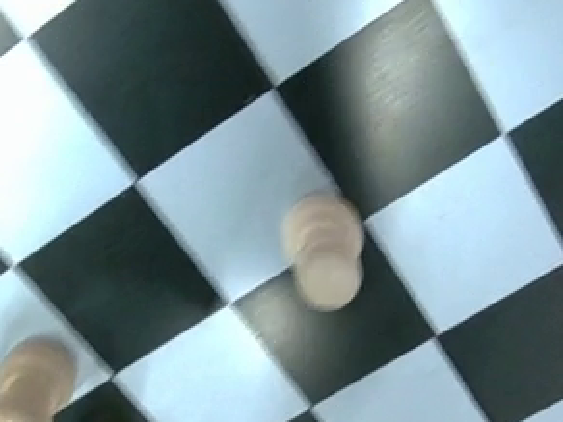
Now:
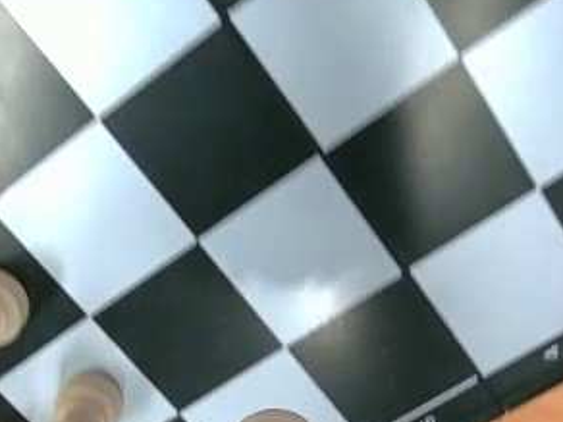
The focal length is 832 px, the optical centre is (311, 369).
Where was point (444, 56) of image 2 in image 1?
[555, 258]
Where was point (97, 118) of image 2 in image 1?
[229, 303]
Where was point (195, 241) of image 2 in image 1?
[308, 408]
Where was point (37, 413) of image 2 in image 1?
out of view
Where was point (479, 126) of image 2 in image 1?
out of view
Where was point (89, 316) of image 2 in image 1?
out of view
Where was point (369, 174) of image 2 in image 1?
[475, 353]
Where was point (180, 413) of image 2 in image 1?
out of view
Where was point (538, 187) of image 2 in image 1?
out of view
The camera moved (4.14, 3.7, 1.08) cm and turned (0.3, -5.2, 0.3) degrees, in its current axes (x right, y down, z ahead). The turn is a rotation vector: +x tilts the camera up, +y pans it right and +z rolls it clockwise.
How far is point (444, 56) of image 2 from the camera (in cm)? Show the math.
Match in image 1: (555, 258)
Lens distortion: small
With the camera's turn undone = (555, 258) rotated by (-0.3, 5.2, -0.3) degrees = (639, 257)
Shift in y = 257 - 56 = 201 px
Pixels from centre = 257 - 369 = -112 px
Depth = (focal length * move down - pixels from centre * move ahead) / shift = (832 * 3.7 - (-112) * 1.08) / 201 = (3078.4 - (-120.96)) / 201 = 3199.36 / 201 = 15.9 cm
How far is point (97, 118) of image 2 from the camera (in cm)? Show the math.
Match in image 1: (229, 303)
Lens distortion: small
With the camera's turn undone = (229, 303) rotated by (-0.3, 5.2, -0.3) degrees = (304, 308)
Shift in x = 304 - 97 = 207 px
Pixels from centre = 304 - 311 = -7 px
Depth = (focal length * move right - pixels from centre * move ahead) / shift = (832 * 4.14 - (-7) * 1.08) / 207 = (3444.48 - (-7.56)) / 207 = 3452.04 / 207 = 16.7 cm
